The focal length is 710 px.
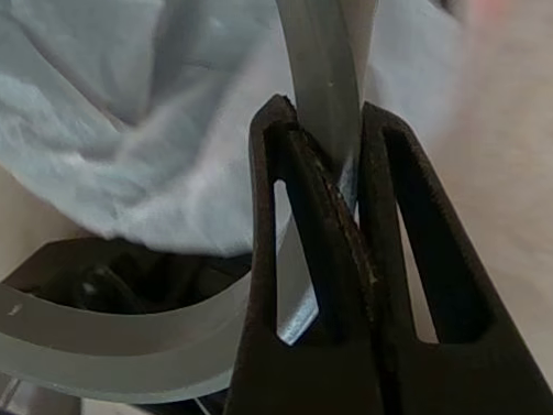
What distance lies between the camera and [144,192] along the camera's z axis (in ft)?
1.103

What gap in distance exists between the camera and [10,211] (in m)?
0.786

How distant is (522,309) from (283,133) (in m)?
0.552

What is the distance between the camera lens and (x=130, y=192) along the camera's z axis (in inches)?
13.26

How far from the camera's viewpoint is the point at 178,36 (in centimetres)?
35.9

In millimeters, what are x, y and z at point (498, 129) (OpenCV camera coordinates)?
(169, -60, 530)

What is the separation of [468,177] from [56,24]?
0.355 metres

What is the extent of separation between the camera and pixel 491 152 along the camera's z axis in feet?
1.783

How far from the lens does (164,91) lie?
13.82 inches

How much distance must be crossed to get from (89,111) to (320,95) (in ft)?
0.768

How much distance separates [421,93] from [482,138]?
0.200 feet

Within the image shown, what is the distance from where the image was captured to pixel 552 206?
55.3 centimetres

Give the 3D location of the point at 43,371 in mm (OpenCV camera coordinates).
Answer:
(-65, 45, 201)

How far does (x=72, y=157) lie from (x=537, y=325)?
0.458 metres

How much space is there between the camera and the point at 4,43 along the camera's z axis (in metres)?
0.321

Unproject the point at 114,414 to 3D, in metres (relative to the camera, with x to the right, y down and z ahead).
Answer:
(-0.109, 0.139, 0.491)

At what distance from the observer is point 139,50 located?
1.150 ft
